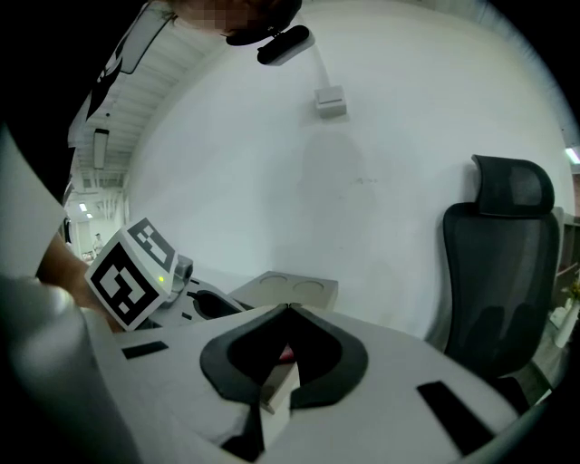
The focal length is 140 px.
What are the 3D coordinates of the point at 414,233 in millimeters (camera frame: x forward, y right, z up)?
(304, 344, -6)

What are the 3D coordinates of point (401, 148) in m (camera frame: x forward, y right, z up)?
(0.282, 0.304, 0.229)

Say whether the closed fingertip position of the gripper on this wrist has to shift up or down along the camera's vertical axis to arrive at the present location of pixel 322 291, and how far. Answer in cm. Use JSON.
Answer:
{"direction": "down", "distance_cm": 9.0}

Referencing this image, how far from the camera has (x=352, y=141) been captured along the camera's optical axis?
1.077 ft

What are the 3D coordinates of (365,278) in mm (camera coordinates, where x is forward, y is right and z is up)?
(367, 223, -142)

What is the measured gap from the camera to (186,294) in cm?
12.8

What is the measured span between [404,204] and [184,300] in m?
0.49

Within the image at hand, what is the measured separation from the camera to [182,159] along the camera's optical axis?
62.4cm

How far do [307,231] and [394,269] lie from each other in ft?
0.94

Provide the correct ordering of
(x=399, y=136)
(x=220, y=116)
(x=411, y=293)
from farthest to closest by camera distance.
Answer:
(x=220, y=116) → (x=411, y=293) → (x=399, y=136)

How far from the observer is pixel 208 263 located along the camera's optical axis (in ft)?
1.99

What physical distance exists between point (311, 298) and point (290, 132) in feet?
1.58

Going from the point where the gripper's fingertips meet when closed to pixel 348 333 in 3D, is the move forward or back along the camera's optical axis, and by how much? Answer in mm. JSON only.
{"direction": "back", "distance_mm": 45}

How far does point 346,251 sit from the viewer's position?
0.38 metres

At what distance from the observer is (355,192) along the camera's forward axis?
34.8 cm

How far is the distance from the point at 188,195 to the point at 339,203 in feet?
2.43

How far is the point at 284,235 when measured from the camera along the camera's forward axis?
43.7cm

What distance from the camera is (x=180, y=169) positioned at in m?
0.64

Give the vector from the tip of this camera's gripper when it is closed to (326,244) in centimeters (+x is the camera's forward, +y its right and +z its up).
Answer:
(28.8, 11.3, 1.5)

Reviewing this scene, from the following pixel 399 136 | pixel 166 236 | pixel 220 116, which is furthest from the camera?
pixel 166 236

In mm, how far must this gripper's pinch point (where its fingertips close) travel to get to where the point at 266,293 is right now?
233

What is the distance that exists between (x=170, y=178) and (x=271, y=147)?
779 mm

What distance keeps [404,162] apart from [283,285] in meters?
0.47

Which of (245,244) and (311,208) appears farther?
(245,244)

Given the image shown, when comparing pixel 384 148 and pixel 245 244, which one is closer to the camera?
pixel 384 148

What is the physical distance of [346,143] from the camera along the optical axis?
33.4 centimetres

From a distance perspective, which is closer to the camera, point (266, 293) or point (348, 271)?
point (266, 293)
